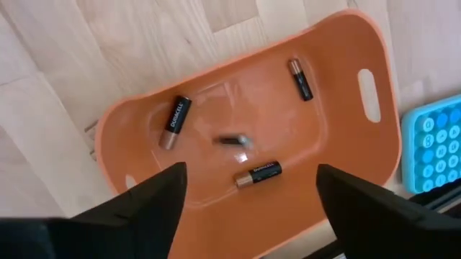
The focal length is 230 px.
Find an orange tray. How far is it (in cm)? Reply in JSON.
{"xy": [338, 93], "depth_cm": 22.9}
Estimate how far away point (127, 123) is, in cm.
19.9
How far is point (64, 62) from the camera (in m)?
0.185
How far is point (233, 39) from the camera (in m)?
0.213
